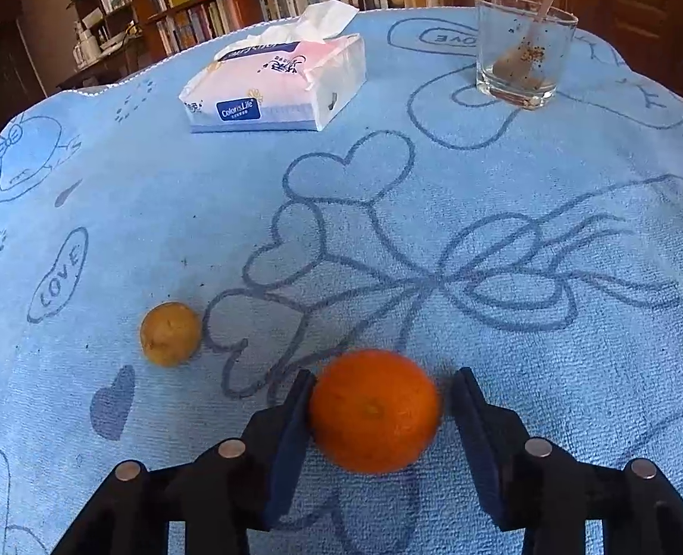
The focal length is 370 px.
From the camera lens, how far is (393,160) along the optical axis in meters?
0.20

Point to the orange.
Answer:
[373,409]

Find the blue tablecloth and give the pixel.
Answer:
(567, 177)

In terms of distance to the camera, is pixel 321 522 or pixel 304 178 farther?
pixel 304 178

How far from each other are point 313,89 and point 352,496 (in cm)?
21.8

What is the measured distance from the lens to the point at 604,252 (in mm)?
136

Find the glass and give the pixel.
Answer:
(525, 52)

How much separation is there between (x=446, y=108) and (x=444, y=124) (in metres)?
0.02

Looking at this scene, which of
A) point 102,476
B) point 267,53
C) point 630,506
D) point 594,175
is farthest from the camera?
point 267,53

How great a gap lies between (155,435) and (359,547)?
0.307ft

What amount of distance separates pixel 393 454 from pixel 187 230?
0.17 meters

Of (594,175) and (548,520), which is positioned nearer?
(548,520)

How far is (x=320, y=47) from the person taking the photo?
0.714 feet

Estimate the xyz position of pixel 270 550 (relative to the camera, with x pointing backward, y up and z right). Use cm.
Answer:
(-9.7, -9.1, -2.7)

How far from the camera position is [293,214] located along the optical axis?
7.37 inches

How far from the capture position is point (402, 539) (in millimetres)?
93

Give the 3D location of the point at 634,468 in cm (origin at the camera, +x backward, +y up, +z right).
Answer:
(-5.5, -4.4, 6.5)

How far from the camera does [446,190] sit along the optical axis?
0.18m

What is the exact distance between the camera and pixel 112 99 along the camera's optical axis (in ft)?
1.28

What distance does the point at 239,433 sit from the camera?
126mm
